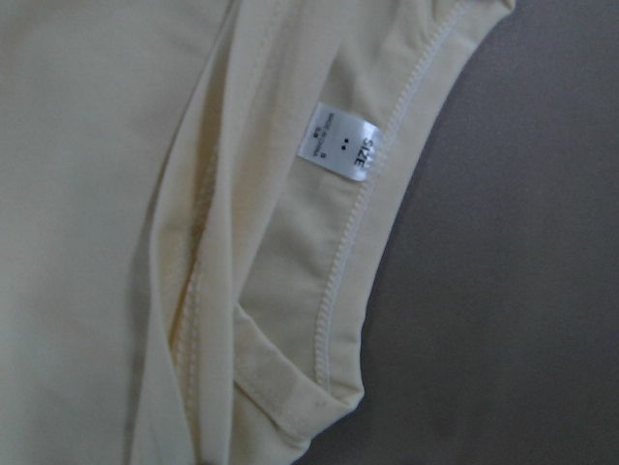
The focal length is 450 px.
**Is the spot at pixel <240, 372> less than 38 centimeters from the camera?
A. No B. Yes**
B. Yes

**Which is the far one, the spot at pixel <86, 89> or the spot at pixel <472, 370>?
A. the spot at pixel <472, 370> B. the spot at pixel <86, 89>**
A. the spot at pixel <472, 370>

**Is the spot at pixel <124, 217> more distant from the camera than 10 centimeters?
A. Yes B. No**
A. Yes

**What is the distance between the camera and the spot at pixel <85, 251>?
A. 20 centimeters B. 14 centimeters C. 40 centimeters D. 29 centimeters**
B. 14 centimeters

**Find the depth of the spot at pixel <14, 284>.
A. 14 centimeters B. 26 centimeters**
A. 14 centimeters

**please estimate depth for the spot at pixel <406, 185>
A. 24 centimeters B. 16 centimeters C. 37 centimeters**
B. 16 centimeters

**How far from the spot at pixel <124, 217> is the spot at pixel <472, 370>?
A. 13 centimeters B. 25 centimeters C. 83 centimeters D. 45 centimeters**
A. 13 centimeters

